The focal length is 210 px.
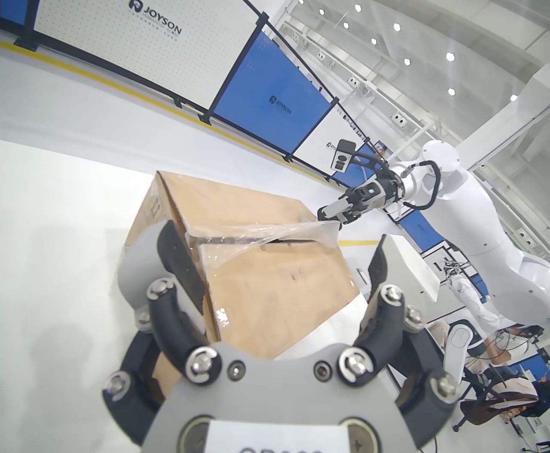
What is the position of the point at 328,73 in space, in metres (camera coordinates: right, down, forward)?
(1.325, -4.302, 5.631)

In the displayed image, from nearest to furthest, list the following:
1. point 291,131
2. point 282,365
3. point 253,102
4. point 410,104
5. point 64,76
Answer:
point 282,365, point 64,76, point 253,102, point 291,131, point 410,104

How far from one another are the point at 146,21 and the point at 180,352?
2415 millimetres

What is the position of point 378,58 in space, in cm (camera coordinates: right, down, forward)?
(273.5, -474.9, 550.0)

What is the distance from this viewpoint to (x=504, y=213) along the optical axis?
5037mm

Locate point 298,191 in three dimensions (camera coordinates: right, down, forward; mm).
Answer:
(251, -492, 2866)

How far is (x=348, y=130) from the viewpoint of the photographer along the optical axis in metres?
3.42

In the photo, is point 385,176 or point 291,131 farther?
point 291,131

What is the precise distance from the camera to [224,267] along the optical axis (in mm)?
205

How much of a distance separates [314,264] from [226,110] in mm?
2560

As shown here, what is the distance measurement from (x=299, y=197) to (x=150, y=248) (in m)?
2.71

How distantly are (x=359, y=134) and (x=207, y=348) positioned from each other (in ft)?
13.47

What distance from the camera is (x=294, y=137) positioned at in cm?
307.4

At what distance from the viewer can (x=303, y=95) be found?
257.6cm

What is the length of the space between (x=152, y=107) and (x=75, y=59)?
65.0 cm

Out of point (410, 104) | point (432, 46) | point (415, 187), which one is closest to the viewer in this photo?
point (415, 187)

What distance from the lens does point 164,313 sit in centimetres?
7.2

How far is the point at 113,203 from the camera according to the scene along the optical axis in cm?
35.0

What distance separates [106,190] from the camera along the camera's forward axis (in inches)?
14.07

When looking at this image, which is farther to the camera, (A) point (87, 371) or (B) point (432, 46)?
(B) point (432, 46)

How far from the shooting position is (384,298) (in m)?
0.08

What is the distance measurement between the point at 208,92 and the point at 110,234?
7.688 feet

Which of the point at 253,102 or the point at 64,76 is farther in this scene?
the point at 253,102
